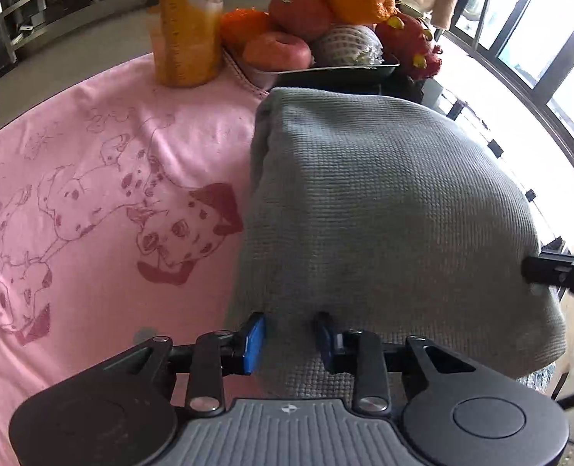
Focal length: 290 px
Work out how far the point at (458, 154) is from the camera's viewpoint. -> Depth: 15.8 centimetres.
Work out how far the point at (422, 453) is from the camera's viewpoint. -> Depth: 3.9 centimetres.
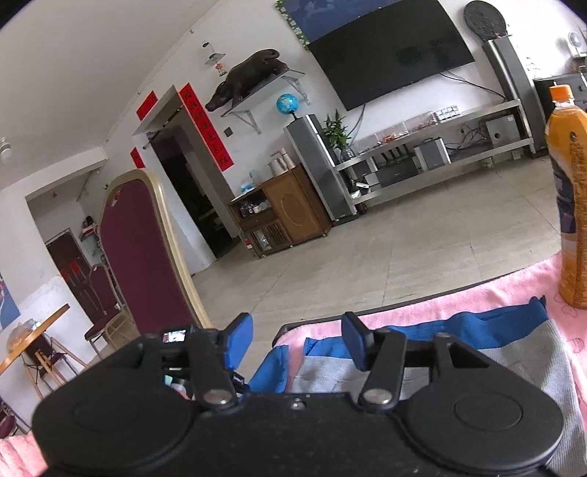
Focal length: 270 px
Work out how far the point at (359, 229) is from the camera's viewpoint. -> Depth: 203.0 centimetres.
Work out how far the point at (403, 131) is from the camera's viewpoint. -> Depth: 183.7 centimetres.
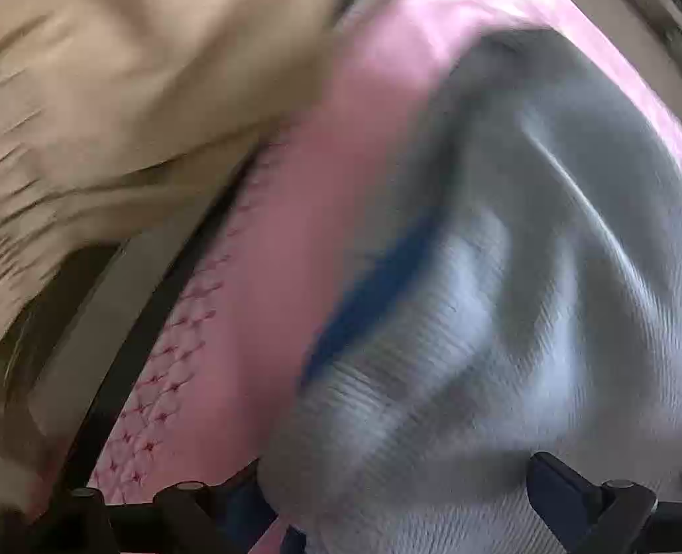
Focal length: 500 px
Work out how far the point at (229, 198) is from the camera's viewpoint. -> Depth: 16.9 centimetres.
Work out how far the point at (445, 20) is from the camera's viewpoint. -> Depth: 26.4 centimetres.
